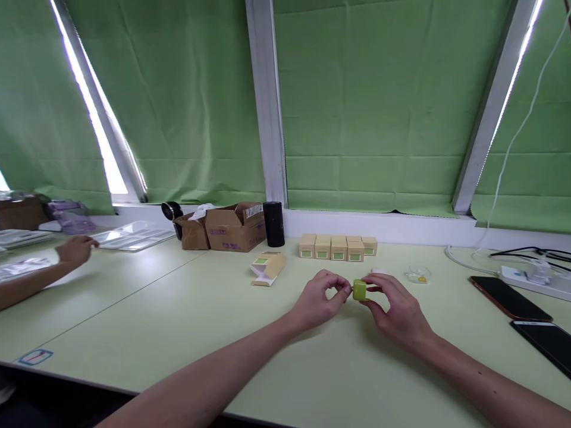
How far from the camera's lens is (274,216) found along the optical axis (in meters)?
0.704

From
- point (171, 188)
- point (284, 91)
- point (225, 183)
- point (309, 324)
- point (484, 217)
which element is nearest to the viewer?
point (309, 324)

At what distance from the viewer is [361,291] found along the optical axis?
0.318 meters

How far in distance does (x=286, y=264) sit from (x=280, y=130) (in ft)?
2.141

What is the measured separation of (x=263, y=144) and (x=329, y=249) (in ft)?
1.959

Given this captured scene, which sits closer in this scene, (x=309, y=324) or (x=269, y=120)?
(x=309, y=324)

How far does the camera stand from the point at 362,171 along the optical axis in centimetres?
74.0

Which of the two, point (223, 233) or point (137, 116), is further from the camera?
point (137, 116)

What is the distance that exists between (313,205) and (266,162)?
0.304 m

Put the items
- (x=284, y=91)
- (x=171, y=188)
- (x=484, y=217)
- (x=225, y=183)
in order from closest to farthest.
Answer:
(x=484, y=217)
(x=284, y=91)
(x=225, y=183)
(x=171, y=188)

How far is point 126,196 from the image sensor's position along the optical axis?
4.011ft

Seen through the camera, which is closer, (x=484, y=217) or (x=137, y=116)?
(x=484, y=217)

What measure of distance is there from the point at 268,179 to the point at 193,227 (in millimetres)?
366

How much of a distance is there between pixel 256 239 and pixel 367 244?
16.24 inches

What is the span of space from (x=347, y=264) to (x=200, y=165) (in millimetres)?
853

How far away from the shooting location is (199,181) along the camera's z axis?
1.003 metres

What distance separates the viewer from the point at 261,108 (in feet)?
2.376

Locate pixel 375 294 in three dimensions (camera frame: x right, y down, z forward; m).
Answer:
(0.170, 0.204, 0.338)

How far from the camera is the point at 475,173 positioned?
1.878 feet

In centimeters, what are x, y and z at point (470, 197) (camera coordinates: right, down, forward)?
(70.6, -8.5, 61.3)

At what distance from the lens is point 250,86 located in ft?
2.307

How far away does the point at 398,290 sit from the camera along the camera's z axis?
0.280 m

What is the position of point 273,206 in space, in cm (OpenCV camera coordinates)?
(-3.8, -3.6, 69.6)
